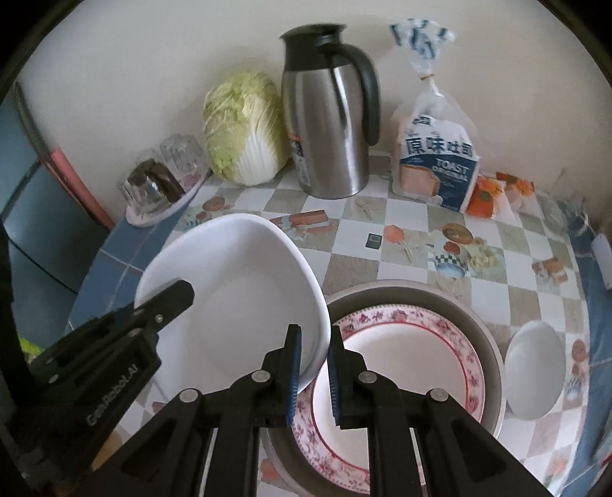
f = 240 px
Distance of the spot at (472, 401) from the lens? 15.5 centimetres
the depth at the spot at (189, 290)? 13.9 centimetres
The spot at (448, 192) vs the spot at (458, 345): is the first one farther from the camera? Yes
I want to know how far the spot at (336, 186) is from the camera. 35.4 centimetres
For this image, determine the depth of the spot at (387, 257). 30.3 centimetres
